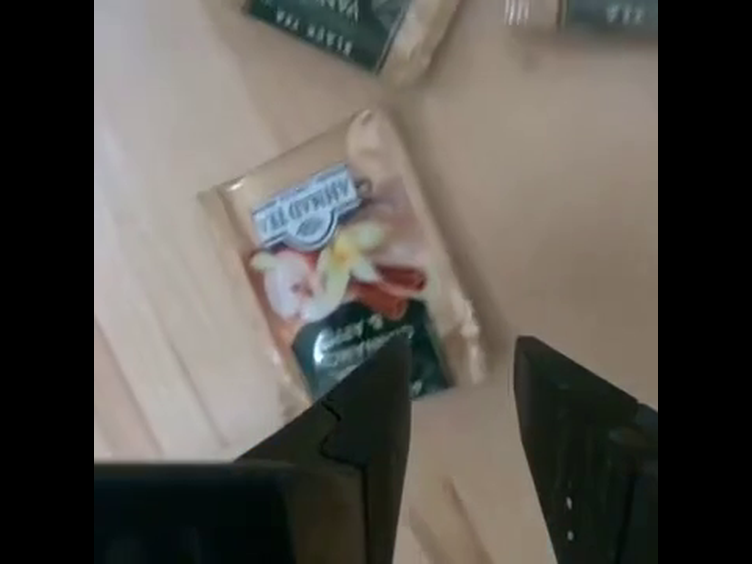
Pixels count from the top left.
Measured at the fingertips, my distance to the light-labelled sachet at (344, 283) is 4.7 centimeters.
